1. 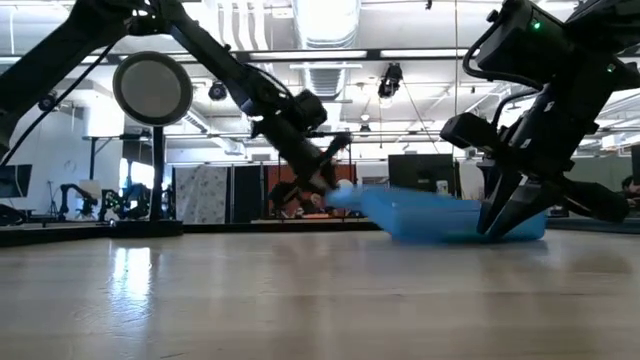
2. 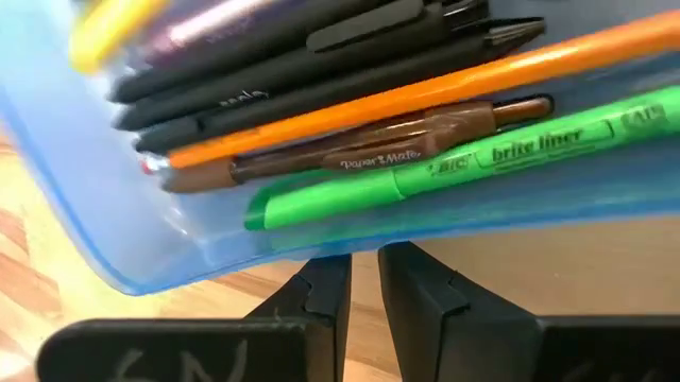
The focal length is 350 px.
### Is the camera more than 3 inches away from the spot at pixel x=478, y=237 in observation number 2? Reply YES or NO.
YES

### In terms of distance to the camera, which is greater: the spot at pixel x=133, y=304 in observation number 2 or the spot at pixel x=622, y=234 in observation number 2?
the spot at pixel x=133, y=304 in observation number 2

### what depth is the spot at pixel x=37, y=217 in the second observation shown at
10.7 inches

